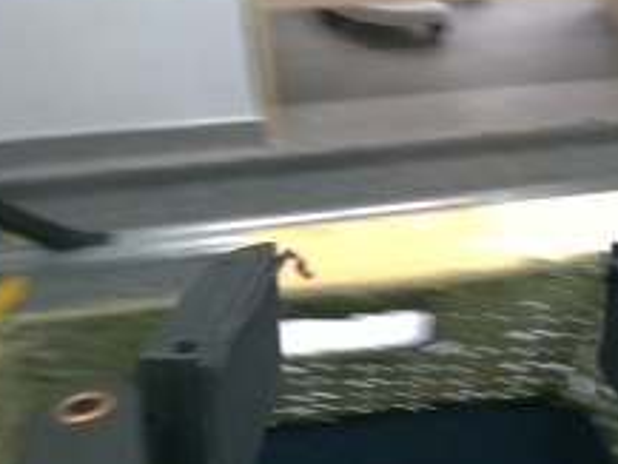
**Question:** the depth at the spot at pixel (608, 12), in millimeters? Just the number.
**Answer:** 1973

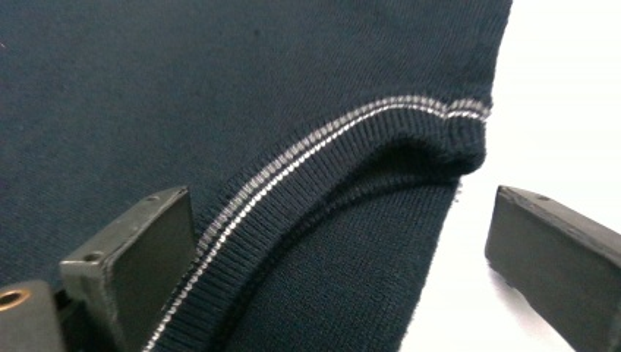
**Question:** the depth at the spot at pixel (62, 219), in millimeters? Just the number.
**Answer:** 100

